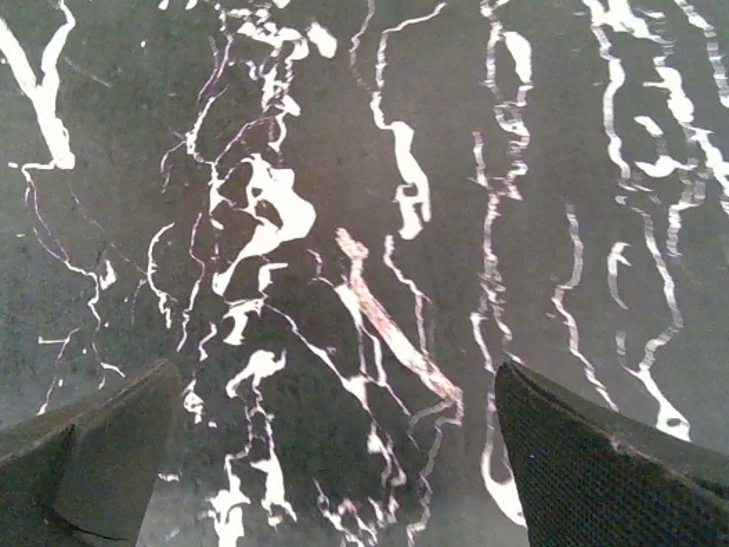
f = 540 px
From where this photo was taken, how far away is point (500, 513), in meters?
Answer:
~0.181 m
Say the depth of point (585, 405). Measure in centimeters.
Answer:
~10.8 cm
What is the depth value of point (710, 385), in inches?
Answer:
~8.1 in
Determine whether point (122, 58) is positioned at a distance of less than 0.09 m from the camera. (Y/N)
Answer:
N
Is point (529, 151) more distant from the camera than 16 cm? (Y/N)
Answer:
Y
